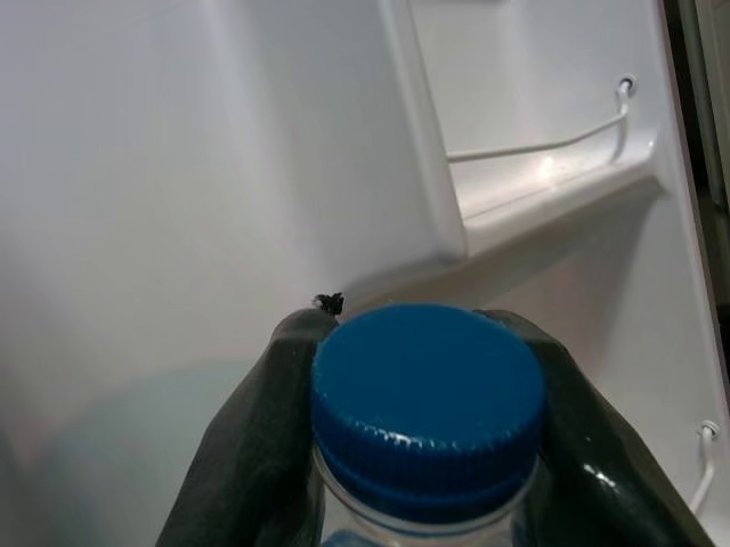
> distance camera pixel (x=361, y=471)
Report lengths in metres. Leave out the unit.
0.062
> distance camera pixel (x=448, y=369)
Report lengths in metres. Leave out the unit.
0.061
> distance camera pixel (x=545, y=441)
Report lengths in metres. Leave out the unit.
0.063
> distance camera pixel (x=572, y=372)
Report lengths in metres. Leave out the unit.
0.070
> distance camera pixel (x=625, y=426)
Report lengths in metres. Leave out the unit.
0.066
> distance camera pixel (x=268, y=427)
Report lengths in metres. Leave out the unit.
0.059
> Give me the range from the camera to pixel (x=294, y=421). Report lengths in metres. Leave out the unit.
0.061
